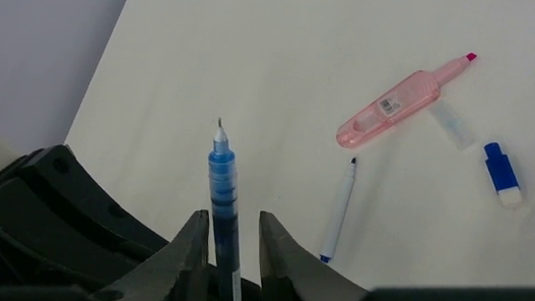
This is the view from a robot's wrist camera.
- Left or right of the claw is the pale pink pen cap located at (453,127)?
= right
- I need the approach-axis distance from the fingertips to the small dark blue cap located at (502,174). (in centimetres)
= 7.9
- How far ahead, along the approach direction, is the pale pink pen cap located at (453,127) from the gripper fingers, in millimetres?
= 126
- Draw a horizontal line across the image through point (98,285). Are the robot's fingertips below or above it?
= above
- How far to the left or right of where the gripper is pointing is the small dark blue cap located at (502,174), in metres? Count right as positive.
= 0.172
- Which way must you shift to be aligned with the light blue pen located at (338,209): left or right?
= right
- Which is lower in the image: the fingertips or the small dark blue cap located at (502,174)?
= the fingertips
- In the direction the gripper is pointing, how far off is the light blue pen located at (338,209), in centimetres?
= 10.2
